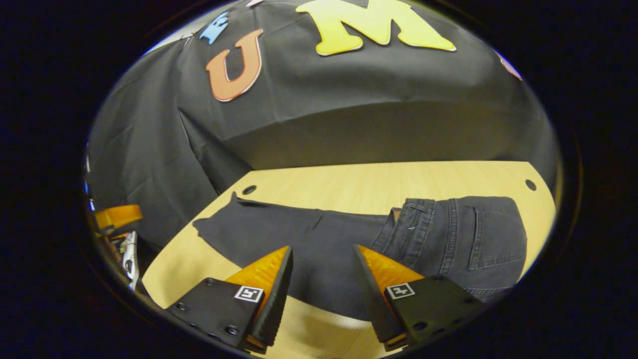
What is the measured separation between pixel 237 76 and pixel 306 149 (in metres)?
0.370

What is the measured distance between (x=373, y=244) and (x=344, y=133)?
0.955 ft

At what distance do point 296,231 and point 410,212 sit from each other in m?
0.190

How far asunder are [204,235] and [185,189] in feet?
1.932

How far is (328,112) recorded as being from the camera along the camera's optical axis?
0.344 m

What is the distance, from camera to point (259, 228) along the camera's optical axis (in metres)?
0.292

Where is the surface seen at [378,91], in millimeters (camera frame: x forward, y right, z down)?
(276, 125, -223)

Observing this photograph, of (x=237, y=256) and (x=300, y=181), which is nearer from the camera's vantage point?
(x=237, y=256)

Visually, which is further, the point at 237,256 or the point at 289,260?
the point at 237,256

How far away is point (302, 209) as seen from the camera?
31.6 cm

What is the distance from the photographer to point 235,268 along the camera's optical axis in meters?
0.214

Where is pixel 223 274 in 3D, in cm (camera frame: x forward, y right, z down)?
(20.0, -17.2, 18.3)

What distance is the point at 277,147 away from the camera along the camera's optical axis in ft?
1.534

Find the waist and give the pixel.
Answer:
(498, 239)

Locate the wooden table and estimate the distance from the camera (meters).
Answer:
[378,181], 0.336 meters

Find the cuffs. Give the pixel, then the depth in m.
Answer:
(209, 227), 0.315 m

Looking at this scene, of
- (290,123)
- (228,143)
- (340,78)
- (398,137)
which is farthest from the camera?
(228,143)

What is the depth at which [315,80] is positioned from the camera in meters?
0.303

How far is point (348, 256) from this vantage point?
196 millimetres

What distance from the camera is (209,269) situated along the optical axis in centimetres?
21.2
